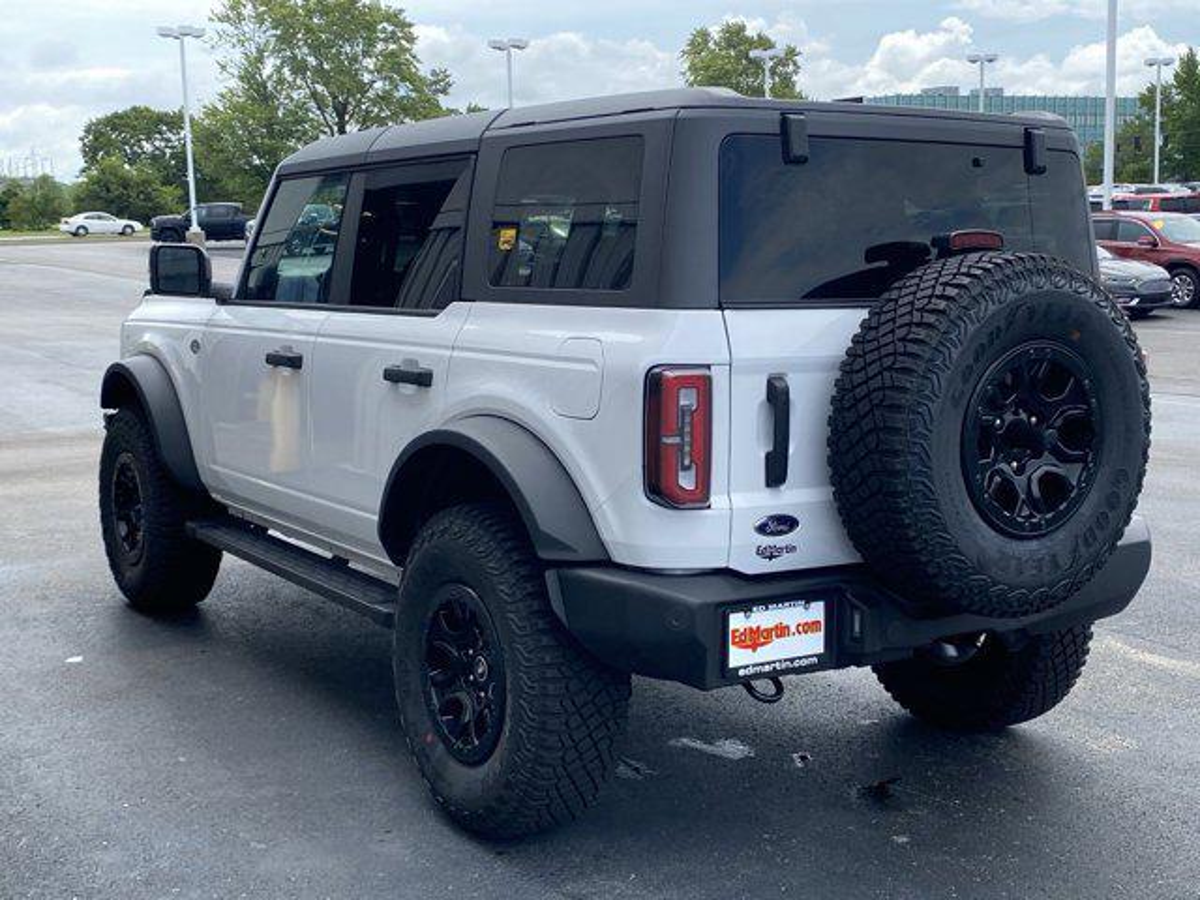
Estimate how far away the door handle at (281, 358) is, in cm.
512.9
